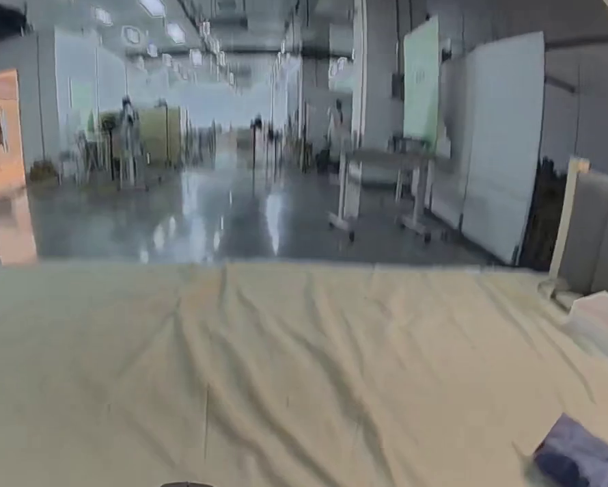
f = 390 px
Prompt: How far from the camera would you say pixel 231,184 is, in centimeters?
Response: 548.1

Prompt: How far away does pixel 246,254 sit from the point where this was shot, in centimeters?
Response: 274.8

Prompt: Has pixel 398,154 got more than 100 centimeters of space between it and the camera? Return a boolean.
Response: true

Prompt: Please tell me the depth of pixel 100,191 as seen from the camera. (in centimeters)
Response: 499.4

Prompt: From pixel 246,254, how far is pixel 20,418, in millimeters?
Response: 2407

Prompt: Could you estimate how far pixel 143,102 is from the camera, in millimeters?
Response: 6588

